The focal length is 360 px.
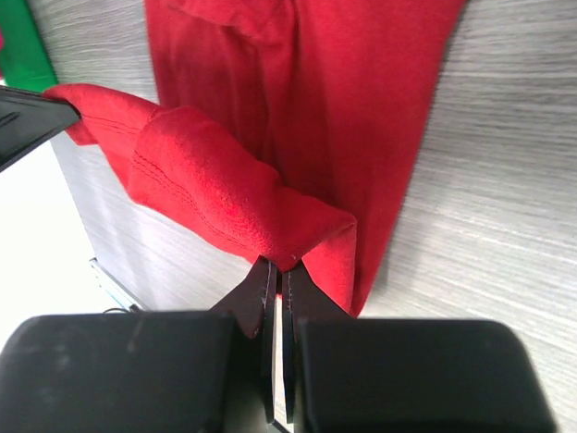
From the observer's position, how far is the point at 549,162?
139mm

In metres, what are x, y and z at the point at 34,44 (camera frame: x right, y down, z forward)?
(-0.329, -0.223, 0.463)

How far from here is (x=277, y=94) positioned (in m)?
0.200

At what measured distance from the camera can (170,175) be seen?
16.5 centimetres

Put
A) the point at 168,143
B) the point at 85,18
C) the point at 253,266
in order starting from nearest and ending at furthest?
the point at 253,266 → the point at 168,143 → the point at 85,18

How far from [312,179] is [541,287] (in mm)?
123

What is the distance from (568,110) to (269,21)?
0.136 m

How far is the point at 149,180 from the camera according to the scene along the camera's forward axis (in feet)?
0.591

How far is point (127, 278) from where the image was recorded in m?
0.658

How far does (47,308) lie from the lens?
81.1 cm

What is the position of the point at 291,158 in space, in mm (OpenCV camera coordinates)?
(2, -34, 214)

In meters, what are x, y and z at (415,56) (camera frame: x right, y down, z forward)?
(0.052, -0.065, 0.147)

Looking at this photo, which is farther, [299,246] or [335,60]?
[335,60]

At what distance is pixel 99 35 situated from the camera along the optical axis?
1.152 ft

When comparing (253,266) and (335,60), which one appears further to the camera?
(335,60)

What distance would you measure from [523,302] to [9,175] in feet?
2.720

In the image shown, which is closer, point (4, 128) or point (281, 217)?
point (281, 217)

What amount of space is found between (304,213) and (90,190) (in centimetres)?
55.8

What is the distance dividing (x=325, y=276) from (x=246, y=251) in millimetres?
55

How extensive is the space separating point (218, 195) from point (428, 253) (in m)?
0.118

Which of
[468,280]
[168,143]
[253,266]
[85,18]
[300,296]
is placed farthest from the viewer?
[85,18]

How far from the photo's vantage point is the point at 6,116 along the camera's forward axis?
0.237 meters

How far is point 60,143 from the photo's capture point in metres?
0.608
